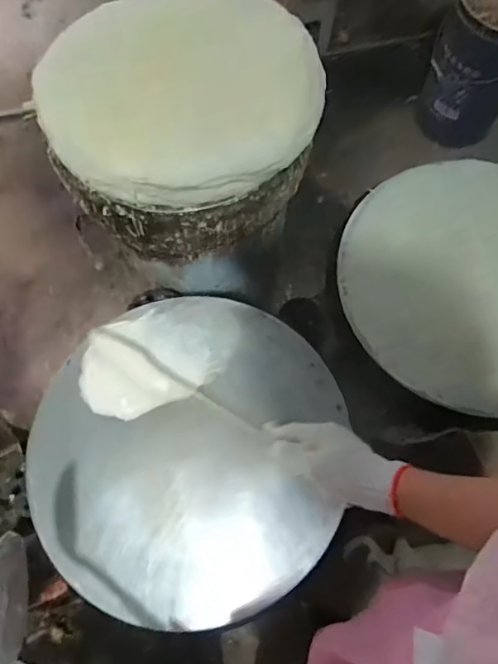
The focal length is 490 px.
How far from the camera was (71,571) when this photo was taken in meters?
0.552

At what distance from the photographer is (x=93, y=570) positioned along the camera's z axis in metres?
0.552

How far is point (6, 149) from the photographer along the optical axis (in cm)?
165.7

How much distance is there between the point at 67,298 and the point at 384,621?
4.323 feet

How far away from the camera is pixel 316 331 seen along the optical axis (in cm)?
106.6

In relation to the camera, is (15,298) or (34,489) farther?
(15,298)

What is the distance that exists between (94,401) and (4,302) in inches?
42.05

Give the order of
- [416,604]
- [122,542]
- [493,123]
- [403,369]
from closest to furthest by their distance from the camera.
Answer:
[416,604], [122,542], [403,369], [493,123]

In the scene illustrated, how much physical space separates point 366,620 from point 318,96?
2.111 ft

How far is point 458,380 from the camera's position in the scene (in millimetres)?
612

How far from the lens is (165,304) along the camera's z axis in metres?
0.671

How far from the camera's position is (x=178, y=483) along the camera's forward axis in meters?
0.587

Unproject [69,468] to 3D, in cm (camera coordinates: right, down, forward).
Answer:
(-21.4, 16.3, 58.7)

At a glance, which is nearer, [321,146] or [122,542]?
[122,542]

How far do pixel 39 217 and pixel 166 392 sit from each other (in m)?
1.213

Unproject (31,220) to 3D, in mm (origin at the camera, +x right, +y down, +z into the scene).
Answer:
(-688, -353, 1573)

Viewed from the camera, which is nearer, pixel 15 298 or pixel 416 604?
pixel 416 604

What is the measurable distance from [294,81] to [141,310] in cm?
37.7

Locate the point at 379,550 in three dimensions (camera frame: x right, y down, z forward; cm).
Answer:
(20.5, 34.4, 76.2)

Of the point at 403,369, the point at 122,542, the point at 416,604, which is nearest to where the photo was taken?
the point at 416,604

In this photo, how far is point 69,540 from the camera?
22.13 inches

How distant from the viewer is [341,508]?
57.3 centimetres

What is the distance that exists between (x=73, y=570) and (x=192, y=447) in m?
0.185
